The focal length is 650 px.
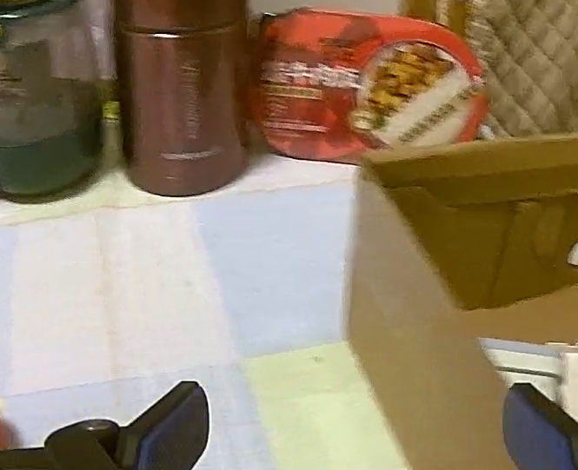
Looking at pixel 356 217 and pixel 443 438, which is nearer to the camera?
pixel 443 438

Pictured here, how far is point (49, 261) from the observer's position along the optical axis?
0.457 meters

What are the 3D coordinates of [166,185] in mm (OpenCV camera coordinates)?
(-99, -40, 520)

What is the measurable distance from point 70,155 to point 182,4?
152 mm

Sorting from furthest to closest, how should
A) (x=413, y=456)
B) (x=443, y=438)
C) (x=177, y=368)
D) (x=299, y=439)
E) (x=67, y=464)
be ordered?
(x=177, y=368)
(x=299, y=439)
(x=413, y=456)
(x=443, y=438)
(x=67, y=464)

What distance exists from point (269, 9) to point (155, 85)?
0.652 metres

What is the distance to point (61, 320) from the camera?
0.408 m

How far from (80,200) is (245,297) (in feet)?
0.588

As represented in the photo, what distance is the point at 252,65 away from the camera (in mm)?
550

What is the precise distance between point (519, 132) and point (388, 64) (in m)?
0.218

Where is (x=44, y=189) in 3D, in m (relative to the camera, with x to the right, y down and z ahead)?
(-0.200, -0.037, 0.505)

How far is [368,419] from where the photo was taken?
355 mm

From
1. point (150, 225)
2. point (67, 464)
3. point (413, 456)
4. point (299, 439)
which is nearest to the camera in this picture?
point (67, 464)

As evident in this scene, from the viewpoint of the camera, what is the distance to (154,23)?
1.485 ft

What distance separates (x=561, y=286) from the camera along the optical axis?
0.436 metres

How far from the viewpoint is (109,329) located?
40.6 centimetres

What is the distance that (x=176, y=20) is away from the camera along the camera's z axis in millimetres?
452

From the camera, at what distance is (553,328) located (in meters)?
0.410

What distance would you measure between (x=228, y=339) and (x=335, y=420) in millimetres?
88

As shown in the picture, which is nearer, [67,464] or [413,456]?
[67,464]

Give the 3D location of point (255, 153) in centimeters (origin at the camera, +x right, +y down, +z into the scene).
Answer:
(-3.0, -7.4, 58.5)

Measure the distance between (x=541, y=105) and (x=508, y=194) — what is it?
35.7 centimetres
